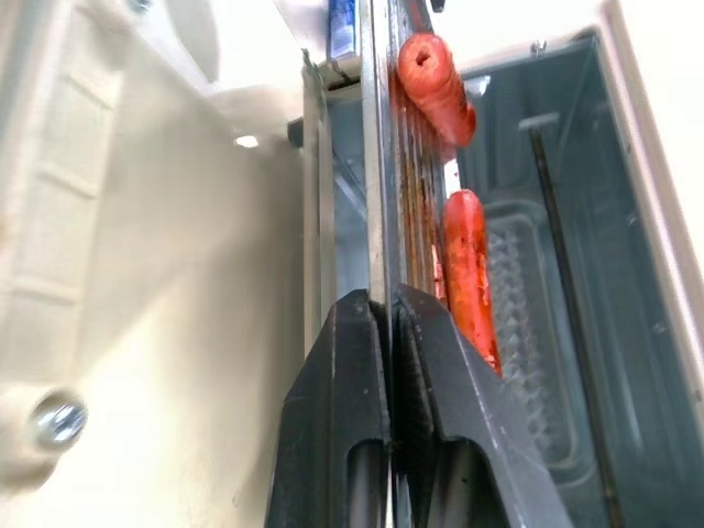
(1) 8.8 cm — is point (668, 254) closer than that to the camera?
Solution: no
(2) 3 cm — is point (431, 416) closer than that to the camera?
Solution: no
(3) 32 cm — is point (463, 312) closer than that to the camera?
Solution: yes
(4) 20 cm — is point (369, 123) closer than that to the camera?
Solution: yes
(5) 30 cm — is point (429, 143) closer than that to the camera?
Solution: yes
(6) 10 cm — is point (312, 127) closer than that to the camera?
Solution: no
